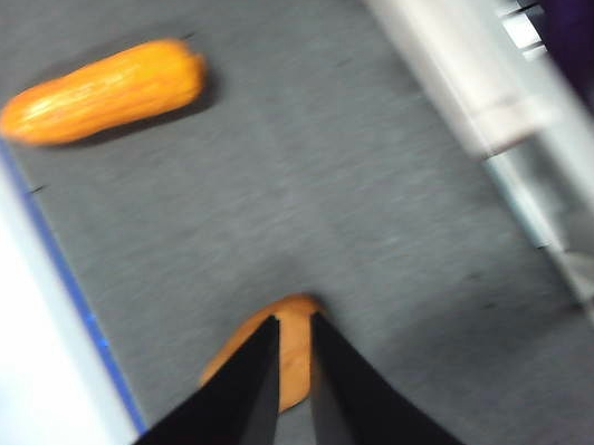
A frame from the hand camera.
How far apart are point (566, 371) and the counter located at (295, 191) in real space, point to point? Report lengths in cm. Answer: 24.0
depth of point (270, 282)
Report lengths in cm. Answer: 35.6
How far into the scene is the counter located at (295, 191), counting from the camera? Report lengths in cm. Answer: 36.9
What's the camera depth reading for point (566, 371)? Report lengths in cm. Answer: 37.7
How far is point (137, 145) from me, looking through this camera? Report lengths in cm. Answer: 35.8
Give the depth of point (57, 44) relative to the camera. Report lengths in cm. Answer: 36.2
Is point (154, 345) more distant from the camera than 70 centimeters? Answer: No
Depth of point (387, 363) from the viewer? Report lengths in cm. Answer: 35.9
